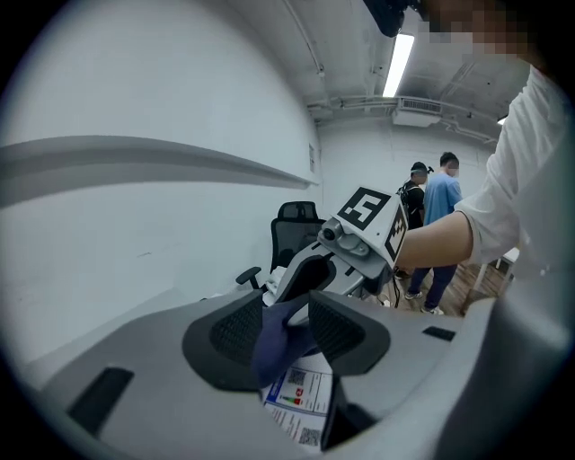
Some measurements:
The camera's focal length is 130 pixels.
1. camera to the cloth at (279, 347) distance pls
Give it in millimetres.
Approx. 107 mm
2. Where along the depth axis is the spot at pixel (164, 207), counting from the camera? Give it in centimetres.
Approx. 56.4 cm
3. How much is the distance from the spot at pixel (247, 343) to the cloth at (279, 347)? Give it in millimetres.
Approx. 60 mm
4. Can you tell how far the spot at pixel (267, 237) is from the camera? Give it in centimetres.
Approx. 145.4 cm
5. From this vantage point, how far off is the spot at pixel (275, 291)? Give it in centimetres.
Approx. 95.9 cm
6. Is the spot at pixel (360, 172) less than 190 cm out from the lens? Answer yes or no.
No
